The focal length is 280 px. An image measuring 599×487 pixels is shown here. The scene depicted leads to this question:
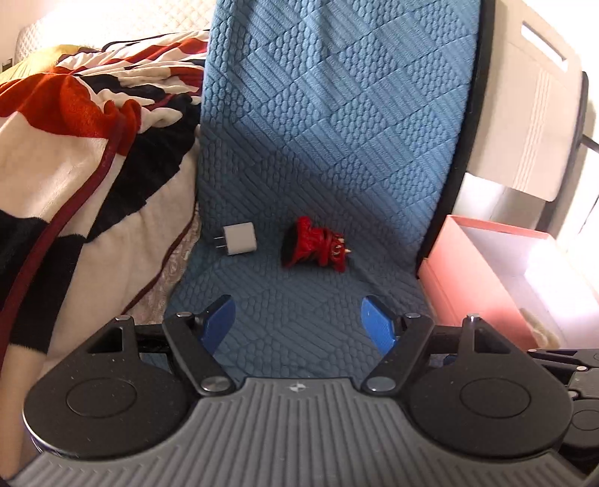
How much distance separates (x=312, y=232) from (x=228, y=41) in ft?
0.90

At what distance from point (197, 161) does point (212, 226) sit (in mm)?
96

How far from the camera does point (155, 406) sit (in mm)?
48

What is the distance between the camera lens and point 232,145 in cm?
34.4

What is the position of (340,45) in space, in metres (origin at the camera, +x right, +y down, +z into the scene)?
(0.052, -0.229, 0.280)

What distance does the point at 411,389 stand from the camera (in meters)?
0.06

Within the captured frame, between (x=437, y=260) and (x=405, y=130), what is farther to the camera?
(x=437, y=260)

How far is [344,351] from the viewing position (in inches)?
11.62

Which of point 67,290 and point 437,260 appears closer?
point 67,290

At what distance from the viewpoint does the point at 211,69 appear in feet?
0.93

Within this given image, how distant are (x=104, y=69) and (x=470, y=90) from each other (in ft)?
2.96

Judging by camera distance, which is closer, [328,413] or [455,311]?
[328,413]

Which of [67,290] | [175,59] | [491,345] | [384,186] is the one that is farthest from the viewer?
[175,59]

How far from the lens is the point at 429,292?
38.6cm

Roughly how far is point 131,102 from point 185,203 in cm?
14.5

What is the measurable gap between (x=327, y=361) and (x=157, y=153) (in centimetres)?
30.4

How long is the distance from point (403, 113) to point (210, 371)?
0.36 m

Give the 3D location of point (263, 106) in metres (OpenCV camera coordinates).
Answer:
(-0.043, -0.158, 0.320)

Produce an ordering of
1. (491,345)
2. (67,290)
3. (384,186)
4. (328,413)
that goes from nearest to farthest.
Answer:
(328,413)
(491,345)
(67,290)
(384,186)

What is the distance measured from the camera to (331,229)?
418 mm

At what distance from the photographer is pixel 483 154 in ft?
1.11

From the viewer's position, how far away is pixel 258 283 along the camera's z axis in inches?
14.34

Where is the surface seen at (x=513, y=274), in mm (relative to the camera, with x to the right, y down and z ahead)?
(445, 80, 447)
